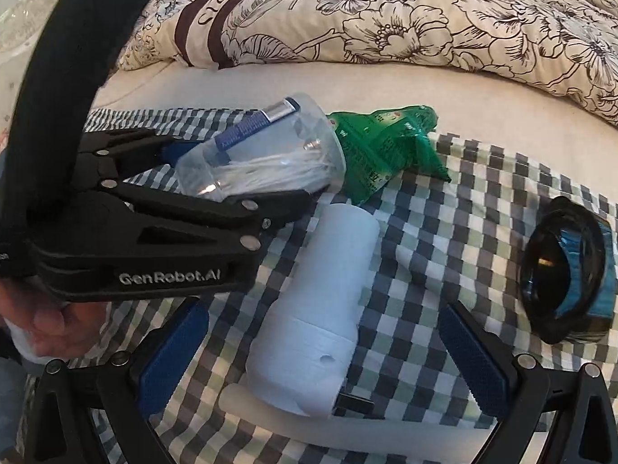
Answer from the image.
Input: Let's figure out how wide the white cylinder is.
Output: 3.6 centimeters.
Input: Between the flowered quilt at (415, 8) and the green packet, what's closest to the camera?
Output: The green packet.
Input: Tell me: the pale tube or the checked cloth, which is nearer the camera?
Output: The pale tube.
